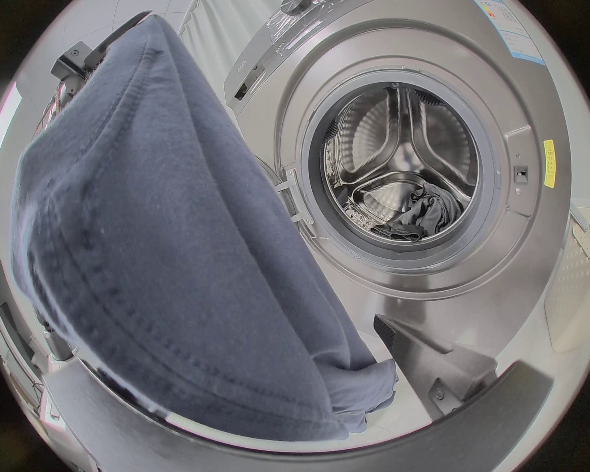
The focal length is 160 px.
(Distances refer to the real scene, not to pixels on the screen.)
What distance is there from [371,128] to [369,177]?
159mm

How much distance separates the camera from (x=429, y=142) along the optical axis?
0.997 feet

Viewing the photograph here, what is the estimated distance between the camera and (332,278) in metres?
0.403

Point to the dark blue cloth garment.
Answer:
(154,246)

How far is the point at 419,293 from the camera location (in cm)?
24.4

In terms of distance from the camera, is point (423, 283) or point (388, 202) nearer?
point (423, 283)

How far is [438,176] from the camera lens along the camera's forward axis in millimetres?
332

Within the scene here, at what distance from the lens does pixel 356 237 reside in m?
0.344

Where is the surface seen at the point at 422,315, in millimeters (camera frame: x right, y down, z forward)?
(261, 164, 255)

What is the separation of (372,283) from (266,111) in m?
0.425

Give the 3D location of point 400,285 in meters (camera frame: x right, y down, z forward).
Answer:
(0.205, 0.097, 0.271)

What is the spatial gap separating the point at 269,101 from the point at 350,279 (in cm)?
41.9

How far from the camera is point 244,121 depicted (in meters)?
0.327

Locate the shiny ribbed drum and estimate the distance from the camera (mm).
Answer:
(400,142), 354 mm

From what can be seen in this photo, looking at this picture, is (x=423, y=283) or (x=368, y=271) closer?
(x=423, y=283)

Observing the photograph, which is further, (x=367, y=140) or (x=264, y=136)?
(x=367, y=140)

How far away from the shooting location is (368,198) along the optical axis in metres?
0.536

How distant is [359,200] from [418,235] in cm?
32.2

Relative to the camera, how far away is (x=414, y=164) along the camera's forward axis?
0.364 m
